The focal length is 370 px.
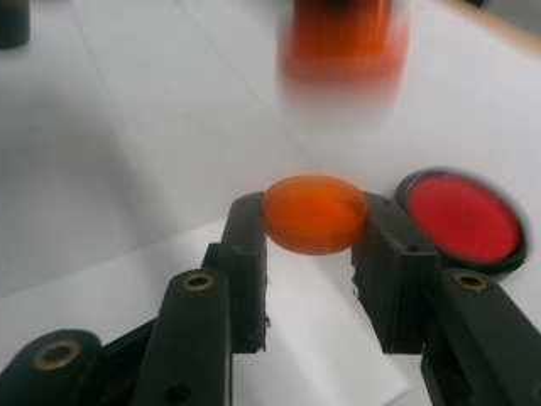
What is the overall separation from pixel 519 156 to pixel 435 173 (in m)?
0.086

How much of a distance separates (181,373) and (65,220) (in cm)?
15.4

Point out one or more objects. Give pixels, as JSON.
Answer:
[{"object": "cap", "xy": [315, 212]}]

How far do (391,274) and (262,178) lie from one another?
0.454 feet

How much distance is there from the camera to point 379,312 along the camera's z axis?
0.080 meters

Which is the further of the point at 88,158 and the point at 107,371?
the point at 88,158

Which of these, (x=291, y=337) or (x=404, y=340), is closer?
(x=404, y=340)

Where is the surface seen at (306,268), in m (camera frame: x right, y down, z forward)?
(0.017, 0.030, 0.170)

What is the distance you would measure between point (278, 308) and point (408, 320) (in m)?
0.087

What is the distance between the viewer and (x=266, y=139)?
0.749 ft

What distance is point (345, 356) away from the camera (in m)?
0.145

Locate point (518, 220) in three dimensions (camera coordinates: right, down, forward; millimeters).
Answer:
(128, 9, 185)

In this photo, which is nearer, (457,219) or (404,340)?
(404,340)

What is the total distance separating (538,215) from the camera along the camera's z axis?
0.679 ft

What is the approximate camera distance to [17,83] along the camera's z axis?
241 millimetres

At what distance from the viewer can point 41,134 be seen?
0.697ft

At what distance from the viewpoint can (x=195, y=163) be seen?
0.209 metres

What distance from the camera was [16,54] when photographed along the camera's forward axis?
26.1 cm
